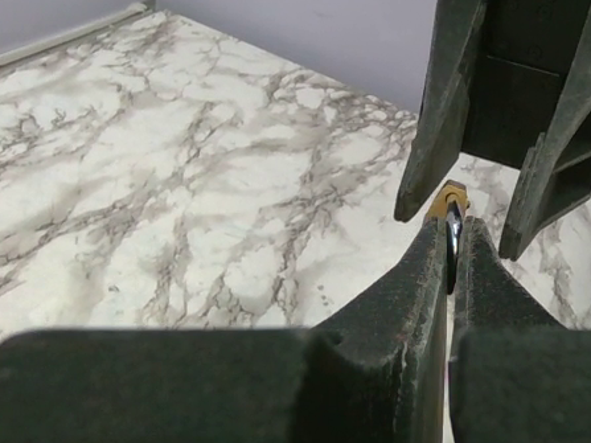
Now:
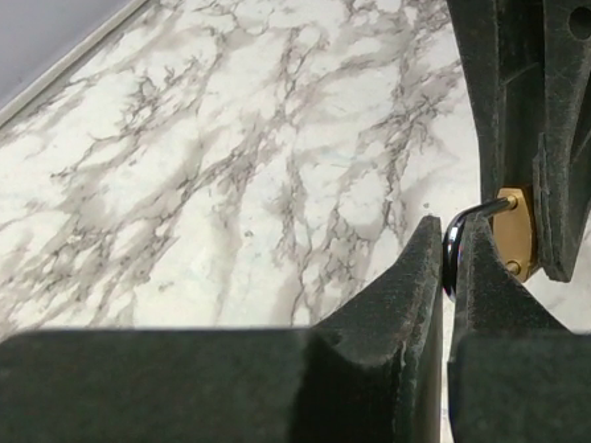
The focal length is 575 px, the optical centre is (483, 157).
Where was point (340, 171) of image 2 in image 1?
[233, 241]
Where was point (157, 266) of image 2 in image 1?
out of view
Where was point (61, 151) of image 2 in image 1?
out of view
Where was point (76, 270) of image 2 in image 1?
out of view
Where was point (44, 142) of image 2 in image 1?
out of view
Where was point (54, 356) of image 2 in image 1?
on the gripper
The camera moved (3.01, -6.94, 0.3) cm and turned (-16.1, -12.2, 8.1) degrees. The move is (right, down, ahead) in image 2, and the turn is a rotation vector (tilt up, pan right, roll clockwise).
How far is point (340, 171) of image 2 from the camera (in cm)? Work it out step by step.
Same point in image 1: (233, 241)
Lens distortion: small
Without the rotation = (233, 241) rotated by (16.1, 12.2, -8.1) degrees = (372, 102)
Parallax in y = 102 - 171 = -69 px
Pixels from centre = 102 - 157 = -55 px
Depth = (focal length × move down - pixels from centre × move ahead) / parallax = (575 × (-6.94) - (-55) × 0.3) / (-69) = (-3990.5 - (-16.5)) / (-69) = -3974 / (-69) = 57.6 cm
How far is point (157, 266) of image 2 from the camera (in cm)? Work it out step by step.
Same point in image 1: out of view, so can't triangulate
Depth by eye ≈ 49.8 cm
